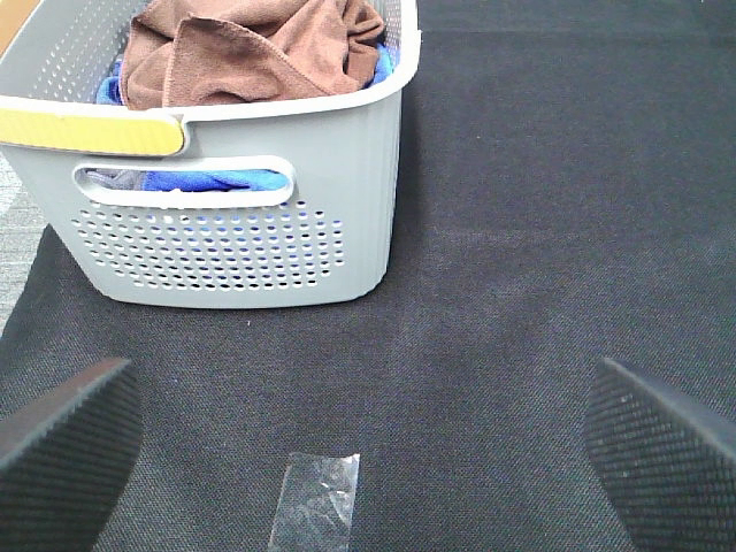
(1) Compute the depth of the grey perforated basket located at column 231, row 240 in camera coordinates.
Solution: Approximately 35.7 cm
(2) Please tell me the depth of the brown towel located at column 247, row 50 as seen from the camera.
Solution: Approximately 44.8 cm
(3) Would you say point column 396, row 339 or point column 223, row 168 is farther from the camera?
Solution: Point column 396, row 339
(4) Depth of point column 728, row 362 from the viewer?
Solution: Approximately 39.3 cm
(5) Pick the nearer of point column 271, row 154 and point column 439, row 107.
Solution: Point column 271, row 154
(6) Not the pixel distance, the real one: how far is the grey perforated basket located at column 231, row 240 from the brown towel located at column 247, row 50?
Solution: Approximately 17.7 cm
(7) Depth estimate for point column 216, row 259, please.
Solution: Approximately 37.3 cm
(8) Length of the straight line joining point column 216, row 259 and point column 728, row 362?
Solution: Approximately 35.4 cm
